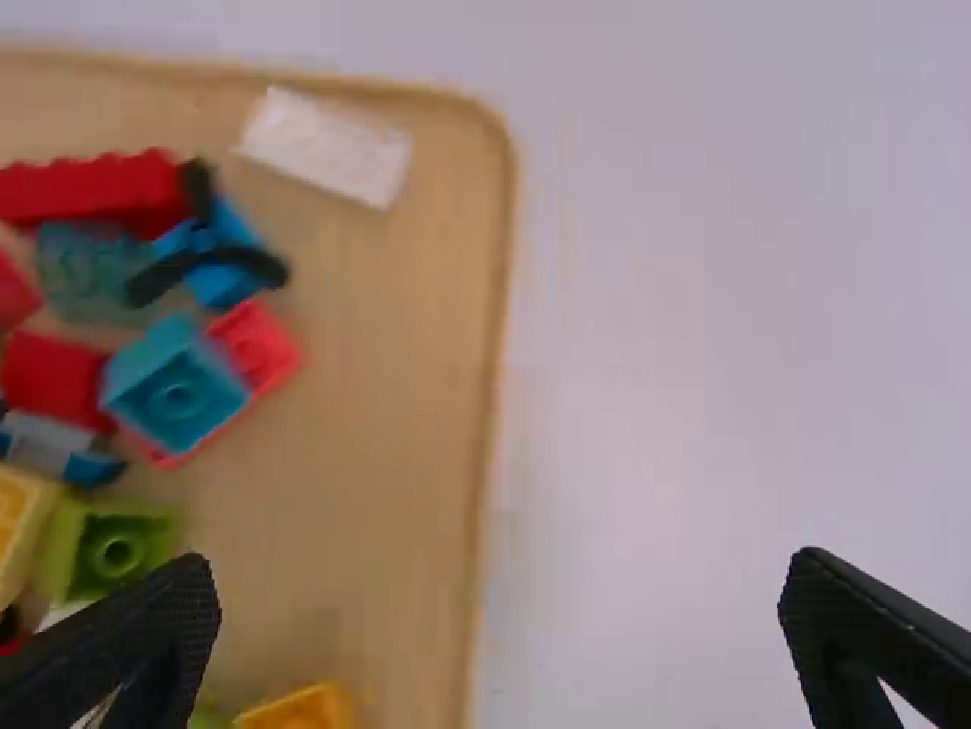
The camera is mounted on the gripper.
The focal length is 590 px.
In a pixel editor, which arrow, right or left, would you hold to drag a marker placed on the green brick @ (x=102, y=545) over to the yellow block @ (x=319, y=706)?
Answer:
right
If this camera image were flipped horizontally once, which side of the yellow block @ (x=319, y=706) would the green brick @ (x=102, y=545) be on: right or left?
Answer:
right
